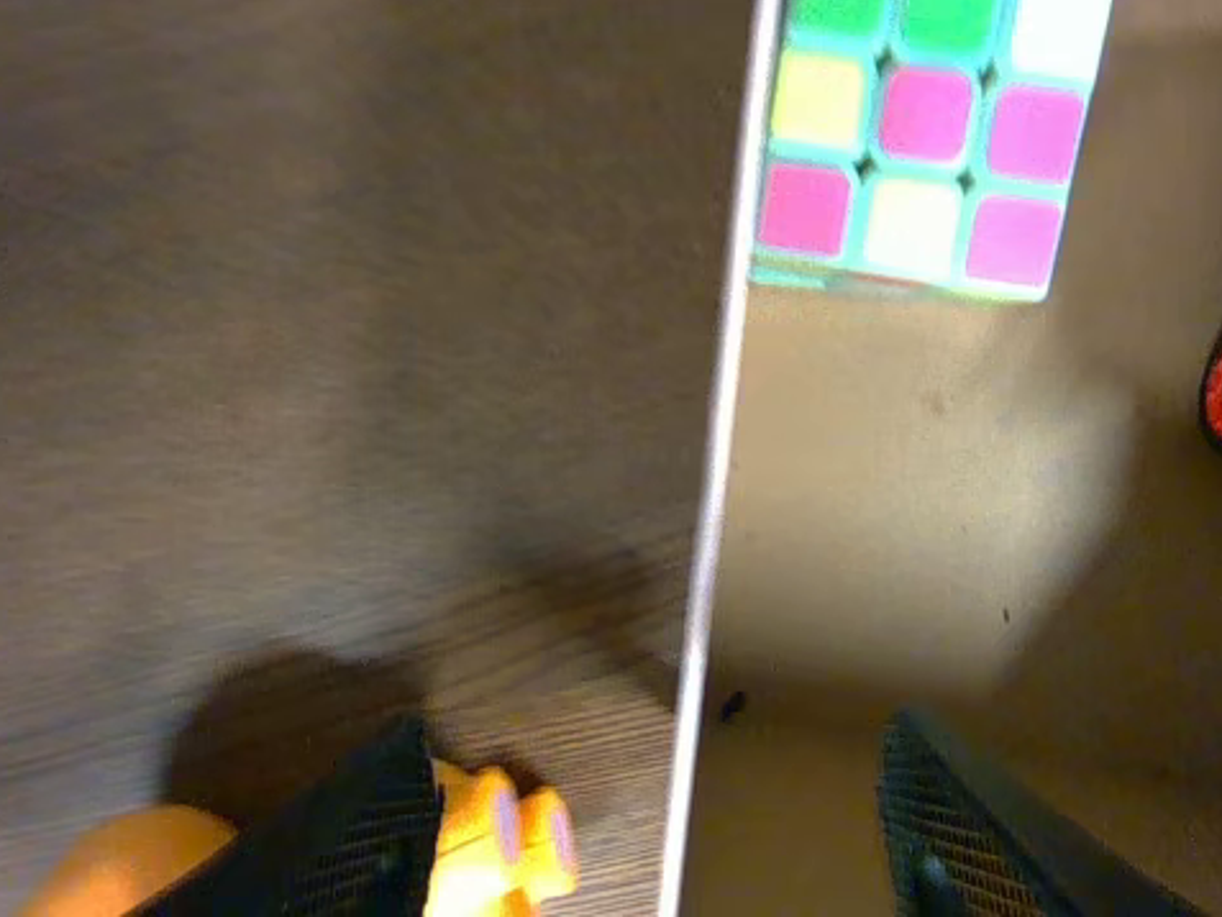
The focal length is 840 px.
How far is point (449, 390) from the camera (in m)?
0.222
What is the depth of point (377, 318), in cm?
22.1
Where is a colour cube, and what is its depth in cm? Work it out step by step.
Pixel: (933, 85)
Endpoints: (770, 129), (1077, 149)
Apparent size = sqrt((1077 - 770)^2 + (149 - 129)^2) = 308 px
Real size ≈ 5.9 cm
Distance = focal length * real size / apparent size = 840 * 5.9 / 308 = 16.1 cm
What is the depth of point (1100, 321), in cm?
20.6
